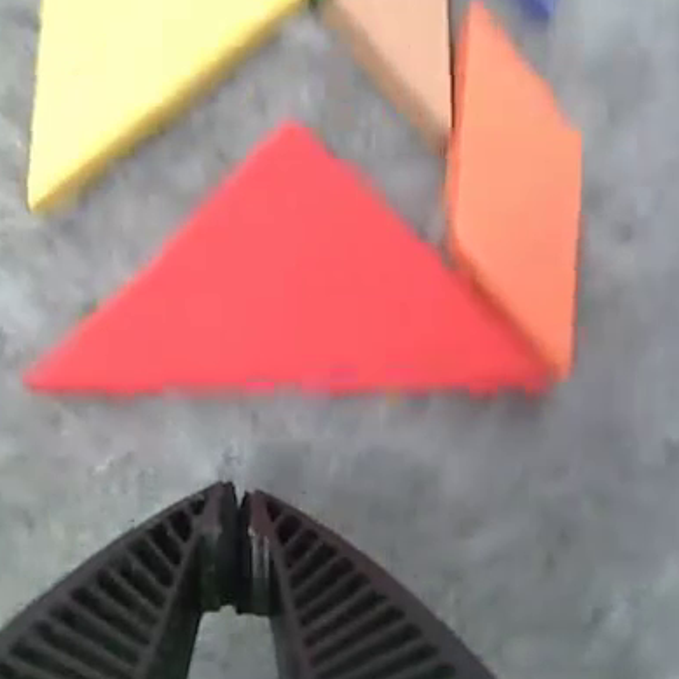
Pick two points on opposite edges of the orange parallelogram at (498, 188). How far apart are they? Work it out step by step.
Physical span ≈ 2.6 cm
Endpoints: (445, 187), (580, 191)
Apparent span = √((580 − 445)² + (191 − 187)²) = 135 px
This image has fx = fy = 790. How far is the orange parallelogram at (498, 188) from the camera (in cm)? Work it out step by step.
Depth = focal length × physical span ÷ apparent span = 790 × 2.6 ÷ 135 = 15.2 cm
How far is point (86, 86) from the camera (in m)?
0.138
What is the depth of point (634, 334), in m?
0.157
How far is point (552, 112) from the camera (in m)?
0.151
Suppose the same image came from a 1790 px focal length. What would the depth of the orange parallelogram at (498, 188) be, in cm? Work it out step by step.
Depth = focal length × physical span ÷ apparent span = 1790 × 2.6 ÷ 135 = 34.5 cm
